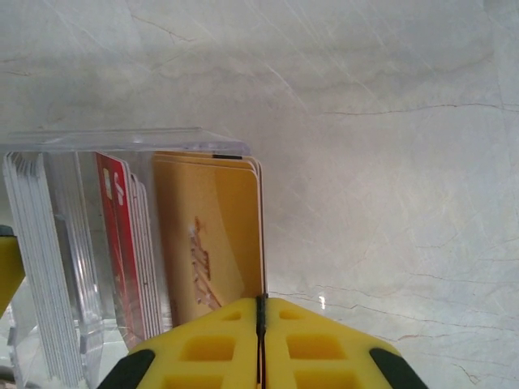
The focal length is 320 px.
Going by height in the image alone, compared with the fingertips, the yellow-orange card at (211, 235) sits higher.
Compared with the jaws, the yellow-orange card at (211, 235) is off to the left.
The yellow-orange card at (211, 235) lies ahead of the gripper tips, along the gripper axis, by 2 centimeters.
